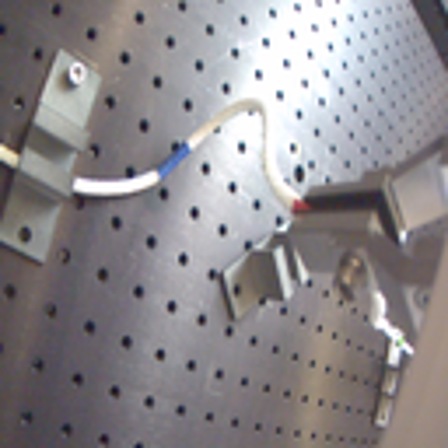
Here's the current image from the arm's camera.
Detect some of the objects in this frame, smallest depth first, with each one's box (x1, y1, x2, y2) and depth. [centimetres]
white cable: [0, 144, 21, 168], 17.1 cm
gray metal bracket: [0, 49, 102, 262], 17.5 cm
silver screw: [66, 63, 88, 88], 18.9 cm
gray metal bracket: [224, 228, 308, 318], 25.7 cm

